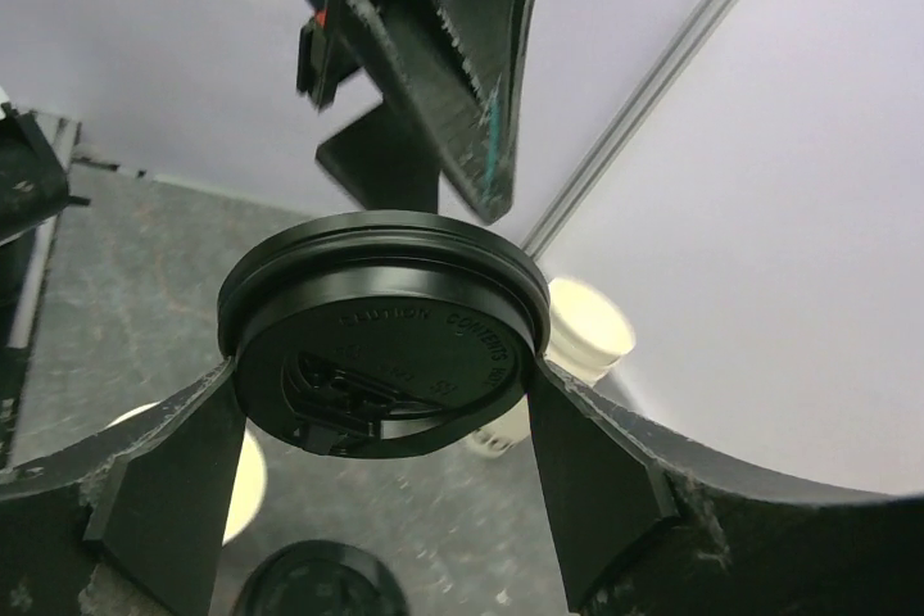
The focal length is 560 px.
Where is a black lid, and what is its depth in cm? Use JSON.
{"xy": [318, 578], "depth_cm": 26.9}
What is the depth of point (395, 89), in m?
0.174
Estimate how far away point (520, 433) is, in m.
0.531
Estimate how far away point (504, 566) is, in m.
0.467
